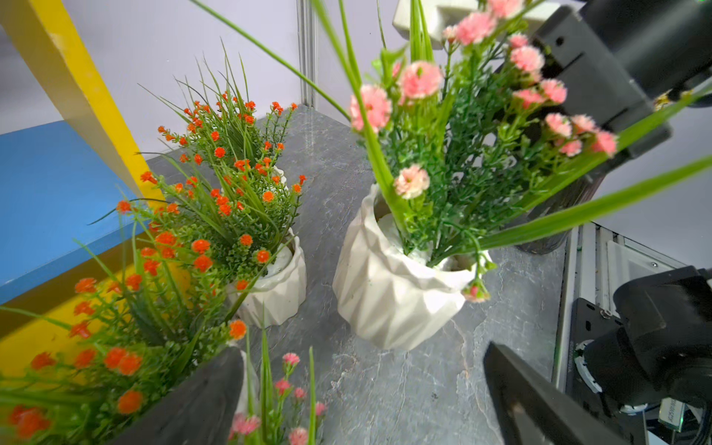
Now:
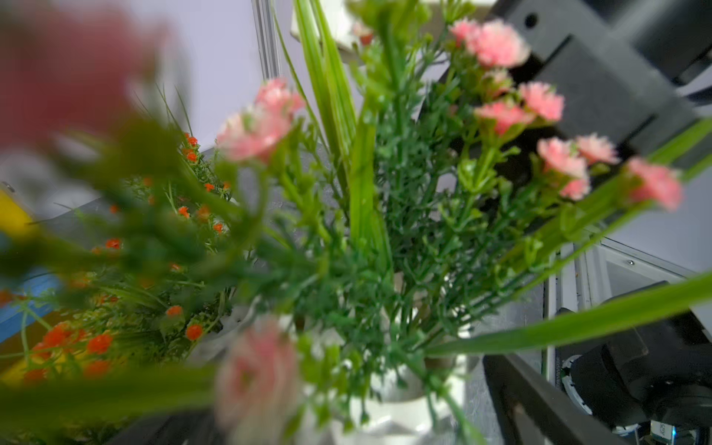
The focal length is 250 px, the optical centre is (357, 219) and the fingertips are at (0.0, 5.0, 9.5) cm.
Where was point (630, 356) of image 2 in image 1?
[646, 329]
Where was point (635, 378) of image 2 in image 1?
[647, 349]
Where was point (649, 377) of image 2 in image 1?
[662, 348]
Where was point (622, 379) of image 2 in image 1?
[634, 350]
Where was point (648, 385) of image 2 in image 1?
[660, 357]
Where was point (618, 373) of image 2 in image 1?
[631, 345]
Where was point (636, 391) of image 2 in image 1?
[647, 362]
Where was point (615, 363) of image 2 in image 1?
[629, 337]
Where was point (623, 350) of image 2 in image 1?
[639, 323]
